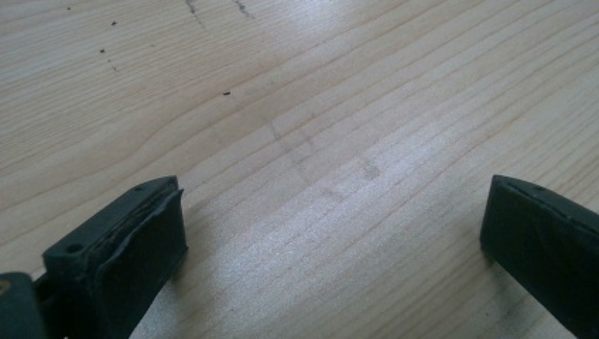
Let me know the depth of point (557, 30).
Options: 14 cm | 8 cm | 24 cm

14 cm

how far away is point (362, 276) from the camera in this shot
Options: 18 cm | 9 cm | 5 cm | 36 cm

9 cm

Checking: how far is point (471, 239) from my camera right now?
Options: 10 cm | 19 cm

10 cm

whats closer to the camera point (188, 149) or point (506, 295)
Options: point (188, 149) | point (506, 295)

point (506, 295)

